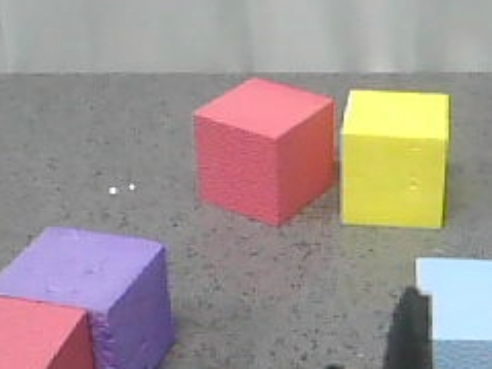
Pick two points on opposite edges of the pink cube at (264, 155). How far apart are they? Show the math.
Real size: about 8.9 cm
Edges: (264, 81), (264, 221)
Size in pixels = 221 - 81 = 140 px
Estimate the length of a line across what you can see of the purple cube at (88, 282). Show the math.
Real size: about 8.1 cm
Edges: (41, 235), (163, 358)
Size in pixels = sqrt((163 - 41)^2 + (358 - 235)^2) = 173 px
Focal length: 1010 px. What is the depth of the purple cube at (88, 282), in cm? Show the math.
Depth = focal length * real size / size in pixels = 1010 * 8.1 / 173 = 47.3 cm
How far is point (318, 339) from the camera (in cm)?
50.9
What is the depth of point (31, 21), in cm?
75.5
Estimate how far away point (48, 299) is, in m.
0.432
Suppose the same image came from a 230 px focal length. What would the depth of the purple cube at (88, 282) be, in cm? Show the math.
Depth = focal length * real size / size in pixels = 230 * 8.1 / 173 = 10.8 cm
